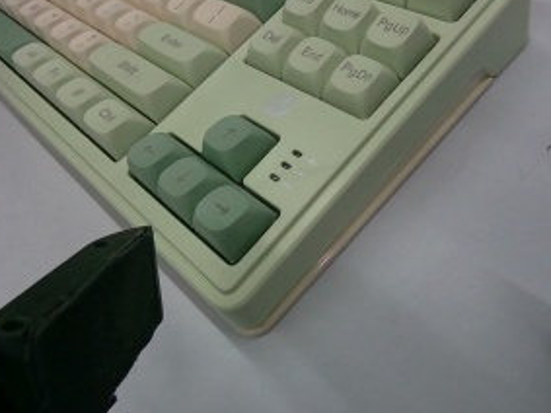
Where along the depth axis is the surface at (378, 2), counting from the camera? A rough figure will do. 15 cm
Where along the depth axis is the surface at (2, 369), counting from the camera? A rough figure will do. 6 cm
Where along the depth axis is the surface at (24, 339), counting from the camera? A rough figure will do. 6 cm
